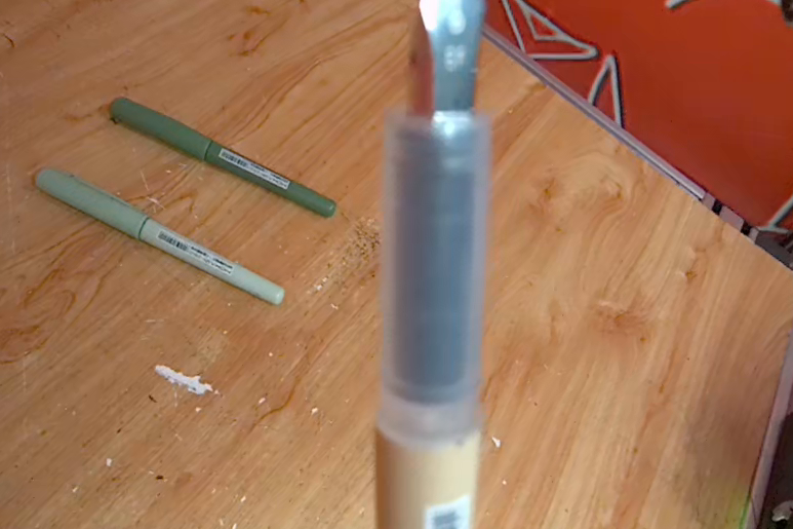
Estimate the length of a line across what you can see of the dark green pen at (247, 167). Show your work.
Real span ≈ 14.1 cm
Opposite edges: (111, 104), (335, 209)
Apparent span = √((335 − 111)² + (209 − 104)²) = 247 px
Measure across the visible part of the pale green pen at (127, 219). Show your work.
Real span ≈ 14.1 cm
Opposite edges: (37, 174), (283, 297)
Apparent span = √((283 − 37)² + (297 − 174)²) = 275 px
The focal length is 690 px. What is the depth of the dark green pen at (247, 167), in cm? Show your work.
Distance from the camera = focal length × real span ÷ apparent span = 690 × 14.1 ÷ 247 = 39.4 cm
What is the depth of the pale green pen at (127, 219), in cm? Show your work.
Distance from the camera = focal length × real span ÷ apparent span = 690 × 14.1 ÷ 275 = 35.4 cm
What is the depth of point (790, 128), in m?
0.578
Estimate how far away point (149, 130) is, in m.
0.402
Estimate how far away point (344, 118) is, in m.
0.469
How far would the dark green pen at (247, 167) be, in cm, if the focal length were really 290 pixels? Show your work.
Distance from the camera = focal length × real span ÷ apparent span = 290 × 14.1 ÷ 247 = 16.6 cm
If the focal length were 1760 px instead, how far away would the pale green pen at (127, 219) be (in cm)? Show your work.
Distance from the camera = focal length × real span ÷ apparent span = 1760 × 14.1 ÷ 275 = 90.2 cm
